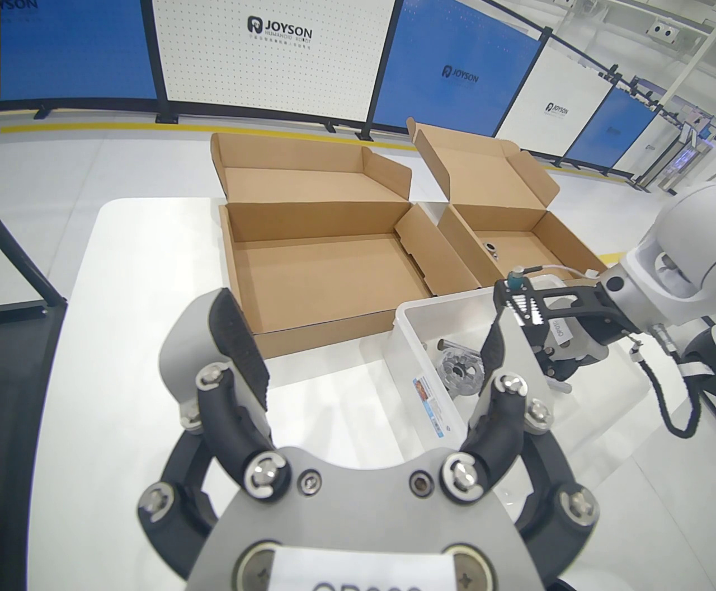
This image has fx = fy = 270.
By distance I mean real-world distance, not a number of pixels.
(1) What distance is there between the spot at pixel (x=565, y=294) and the spot at pixel (x=360, y=24)?
Solution: 2.18 m
(2) What is the depth separation between the spot at pixel (x=565, y=294) and the spot at pixel (x=258, y=83), the farther of the two?
Solution: 1.46 m
(3) For the spot at pixel (x=361, y=74) and the spot at pixel (x=133, y=495), how much farther from the camera is the first?
Solution: 1.59 m
(4) Find the depth of the spot at pixel (x=498, y=539).
Solution: 0.05 m
(5) From the camera, how far is the spot at pixel (x=620, y=103)?
Solution: 2.48 m
